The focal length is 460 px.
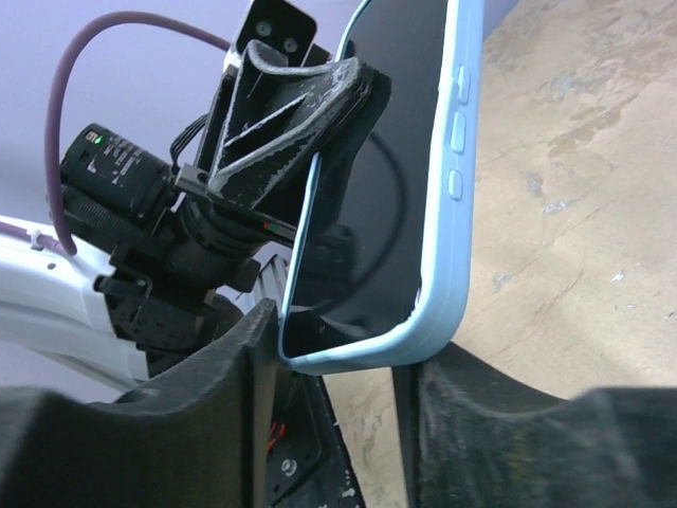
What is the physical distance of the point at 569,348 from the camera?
27.1cm

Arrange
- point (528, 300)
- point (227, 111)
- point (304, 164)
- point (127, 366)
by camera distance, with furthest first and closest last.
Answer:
1. point (127, 366)
2. point (528, 300)
3. point (227, 111)
4. point (304, 164)

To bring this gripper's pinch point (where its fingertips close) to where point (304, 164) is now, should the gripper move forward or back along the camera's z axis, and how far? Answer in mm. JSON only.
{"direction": "forward", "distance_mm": 29}

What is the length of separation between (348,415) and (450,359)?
31.5 centimetres

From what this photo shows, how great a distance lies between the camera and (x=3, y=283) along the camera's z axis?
322 mm

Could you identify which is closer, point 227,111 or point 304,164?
point 304,164

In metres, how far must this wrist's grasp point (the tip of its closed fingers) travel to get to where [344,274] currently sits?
0.03

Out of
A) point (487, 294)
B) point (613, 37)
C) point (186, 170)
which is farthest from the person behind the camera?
point (613, 37)

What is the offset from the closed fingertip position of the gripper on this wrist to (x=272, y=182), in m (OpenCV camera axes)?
(-0.025, -0.046, 0.036)

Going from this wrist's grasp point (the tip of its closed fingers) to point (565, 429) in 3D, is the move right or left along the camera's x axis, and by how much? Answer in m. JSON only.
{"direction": "right", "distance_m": 0.021}

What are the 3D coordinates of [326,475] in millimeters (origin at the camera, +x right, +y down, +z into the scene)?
(-10, 175, 358)

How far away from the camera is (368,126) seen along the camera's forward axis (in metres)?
0.14

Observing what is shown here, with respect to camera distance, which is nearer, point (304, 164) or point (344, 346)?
point (344, 346)

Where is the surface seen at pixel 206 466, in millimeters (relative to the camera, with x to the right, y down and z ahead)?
(-18, 29, 63)

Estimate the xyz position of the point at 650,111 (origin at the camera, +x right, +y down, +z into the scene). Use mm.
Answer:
(225, -103, 329)

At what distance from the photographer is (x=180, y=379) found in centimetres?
8.3

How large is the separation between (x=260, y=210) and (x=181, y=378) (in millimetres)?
124

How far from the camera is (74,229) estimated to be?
289 mm

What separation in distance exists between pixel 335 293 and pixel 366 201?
0.088 ft

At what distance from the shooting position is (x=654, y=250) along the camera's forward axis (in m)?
0.27

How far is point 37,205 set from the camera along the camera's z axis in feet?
1.91

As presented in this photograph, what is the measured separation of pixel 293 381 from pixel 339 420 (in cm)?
7.0

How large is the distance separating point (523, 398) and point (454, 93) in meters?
0.07

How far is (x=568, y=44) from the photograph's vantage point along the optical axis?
45.5 centimetres

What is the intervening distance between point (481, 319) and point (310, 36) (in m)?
0.23

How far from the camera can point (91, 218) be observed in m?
0.27

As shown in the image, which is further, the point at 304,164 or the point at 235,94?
the point at 235,94
